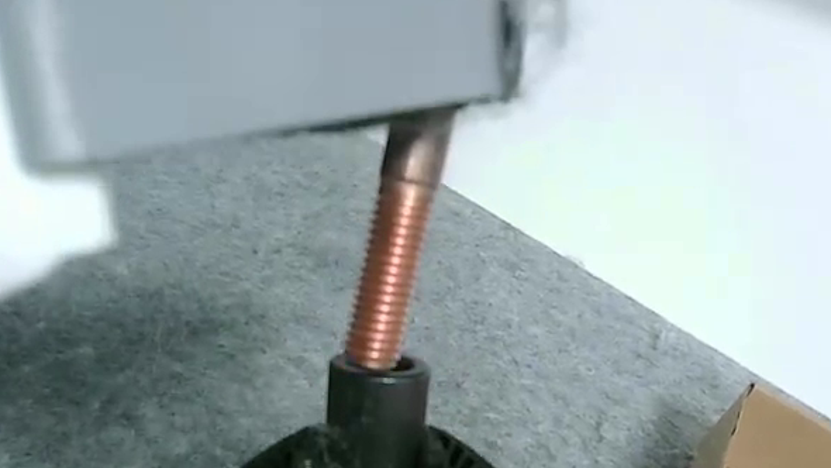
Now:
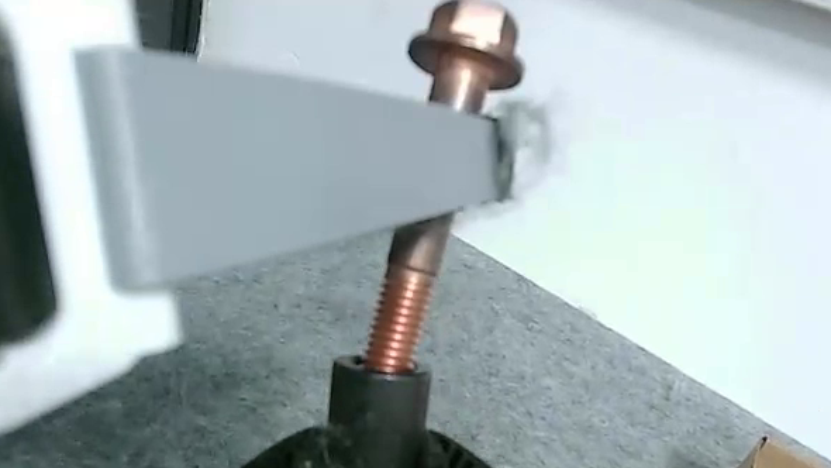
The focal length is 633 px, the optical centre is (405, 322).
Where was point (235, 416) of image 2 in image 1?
[213, 363]
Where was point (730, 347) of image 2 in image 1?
[718, 295]
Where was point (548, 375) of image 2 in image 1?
[535, 323]
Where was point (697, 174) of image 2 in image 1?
[692, 116]
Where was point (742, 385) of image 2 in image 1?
[729, 334]
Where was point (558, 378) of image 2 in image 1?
[545, 326]
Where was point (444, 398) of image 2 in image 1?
[429, 344]
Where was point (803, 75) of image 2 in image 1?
[804, 11]
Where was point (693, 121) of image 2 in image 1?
[689, 60]
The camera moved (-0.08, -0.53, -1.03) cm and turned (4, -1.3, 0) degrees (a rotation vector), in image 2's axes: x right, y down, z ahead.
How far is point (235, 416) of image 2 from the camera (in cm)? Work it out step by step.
In image 1: (213, 363)
Lens distortion: small
Without the rotation = (213, 363) rotated by (-4, 1.3, 0) degrees = (227, 407)
Disparity in y = 407 − 416 = -9 px, too small to triangulate
Estimated depth ≈ 30.0 cm
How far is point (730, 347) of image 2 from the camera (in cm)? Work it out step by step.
In image 1: (718, 295)
Lens distortion: small
Without the rotation = (718, 295) rotated by (-4, 1.3, 0) degrees = (736, 339)
Disparity in y = 339 − 347 = -8 px, too small to triangulate
Estimated depth ≈ 44.3 cm
